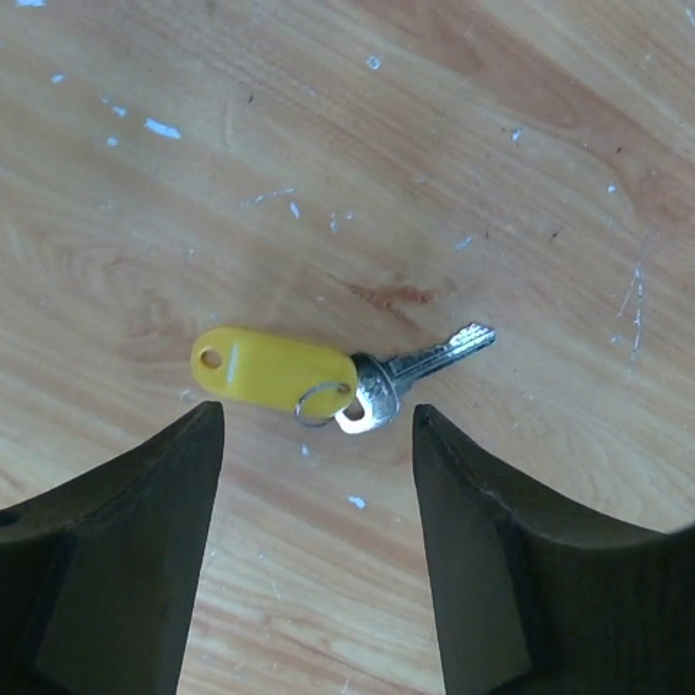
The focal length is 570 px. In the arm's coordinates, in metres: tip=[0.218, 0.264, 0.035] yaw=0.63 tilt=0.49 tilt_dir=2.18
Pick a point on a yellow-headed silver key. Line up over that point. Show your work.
Yellow-headed silver key: pixel (275, 368)
Spot straight below the gripper: (317, 390)
Gap right in the image ≈ -0.012 m
Gap up in the image ≈ 0.007 m
Image right, in the arm's axes = (cos(yaw), sin(yaw)) = (cos(0.63), sin(0.63)) = (0.808, 0.589)
Image up, in the arm's axes = (-sin(yaw), cos(yaw)) = (-0.589, 0.808)
Move = gap right × image right + gap up × image up = -0.012 × (0.808, 0.589) + 0.007 × (-0.589, 0.808) = (-0.014, -0.001) m
Goal = tip + move = (0.218, 0.264) + (-0.014, -0.001) = (0.204, 0.263) m
Length of the move = √((-0.014)² + (-0.001)²) = 0.014 m
Lined up already (within 0.02 m)? 0.014 < 0.02, so yes
